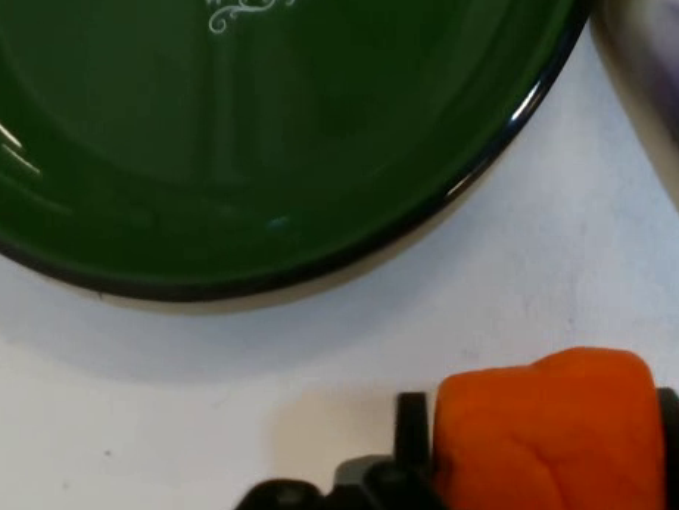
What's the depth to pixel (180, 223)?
Approximately 26.0 cm
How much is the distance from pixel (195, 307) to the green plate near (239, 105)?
Approximately 6.1 cm
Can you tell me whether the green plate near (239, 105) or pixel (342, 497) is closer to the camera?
Pixel (342, 497)
